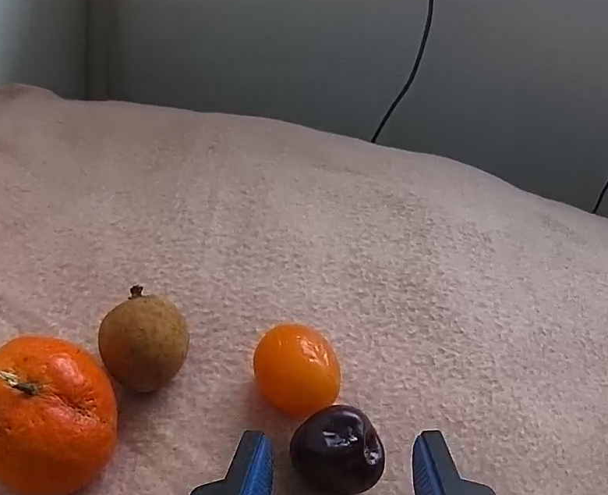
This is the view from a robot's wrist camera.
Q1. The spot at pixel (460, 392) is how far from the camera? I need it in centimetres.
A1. 15.1cm

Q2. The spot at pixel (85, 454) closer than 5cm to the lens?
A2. no

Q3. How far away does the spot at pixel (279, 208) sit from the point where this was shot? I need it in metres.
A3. 0.204m

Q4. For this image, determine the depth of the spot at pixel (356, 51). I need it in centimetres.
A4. 35.9cm

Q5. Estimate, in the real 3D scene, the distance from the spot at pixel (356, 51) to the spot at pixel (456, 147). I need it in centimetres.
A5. 12.4cm

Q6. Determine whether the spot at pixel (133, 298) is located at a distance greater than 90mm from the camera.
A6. yes

